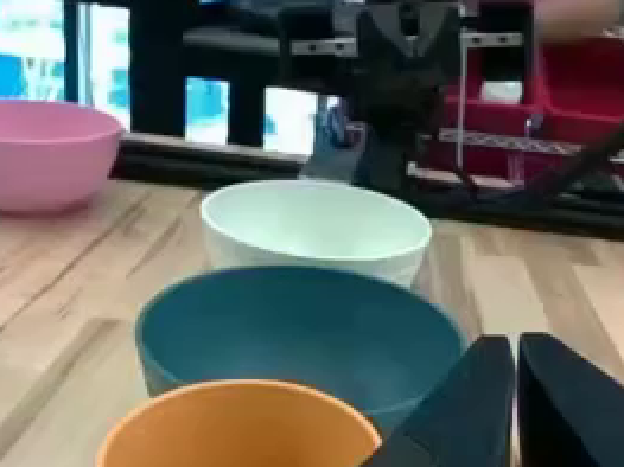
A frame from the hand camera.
Identify the one closer to the camera: pixel [354, 271] or pixel [53, 65].
Pixel [354, 271].
Depth reading at pixel [480, 278] in cm?
63.2 centimeters.
Guess how far pixel [497, 131] is from the lens. In cm, please.
221.6 centimeters.
